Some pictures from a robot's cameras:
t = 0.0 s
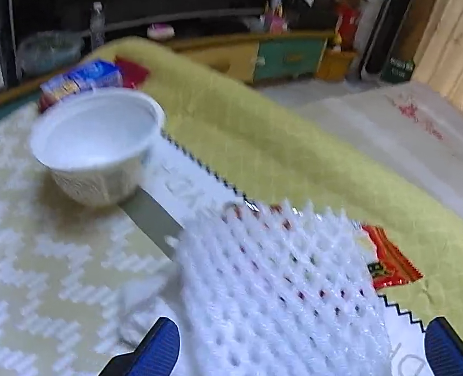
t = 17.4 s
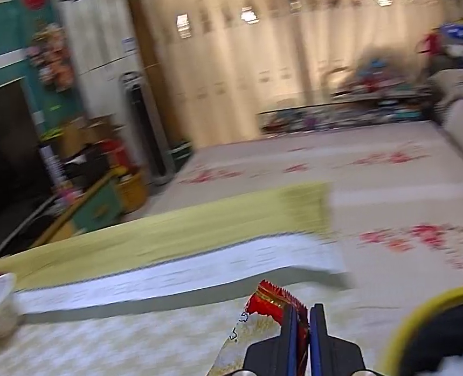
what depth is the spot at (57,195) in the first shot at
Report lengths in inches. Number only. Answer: 9.1
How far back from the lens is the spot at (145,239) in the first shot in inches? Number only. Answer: 8.3
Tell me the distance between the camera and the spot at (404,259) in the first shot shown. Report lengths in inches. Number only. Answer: 7.6
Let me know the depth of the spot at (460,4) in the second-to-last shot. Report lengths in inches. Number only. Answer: 67.8
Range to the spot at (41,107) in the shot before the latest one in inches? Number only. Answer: 11.7
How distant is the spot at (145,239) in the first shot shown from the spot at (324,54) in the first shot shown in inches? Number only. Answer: 78.3
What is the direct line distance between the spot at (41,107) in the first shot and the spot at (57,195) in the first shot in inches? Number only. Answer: 5.1
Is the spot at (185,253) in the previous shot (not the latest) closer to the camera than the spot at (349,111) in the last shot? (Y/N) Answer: Y
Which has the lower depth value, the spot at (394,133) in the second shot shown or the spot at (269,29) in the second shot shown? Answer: spot at (394,133) in the second shot shown
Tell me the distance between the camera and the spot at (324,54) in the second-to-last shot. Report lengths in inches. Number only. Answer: 74.5
